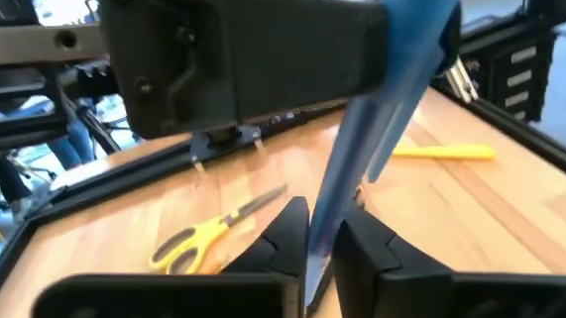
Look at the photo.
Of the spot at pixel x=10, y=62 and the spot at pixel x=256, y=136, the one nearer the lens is the spot at pixel x=10, y=62.
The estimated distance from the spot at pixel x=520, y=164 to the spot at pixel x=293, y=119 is 31.7 centimeters.
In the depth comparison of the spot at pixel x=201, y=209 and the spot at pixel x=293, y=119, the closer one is the spot at pixel x=201, y=209.
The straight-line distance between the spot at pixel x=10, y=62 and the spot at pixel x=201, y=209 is 37.0 centimeters.
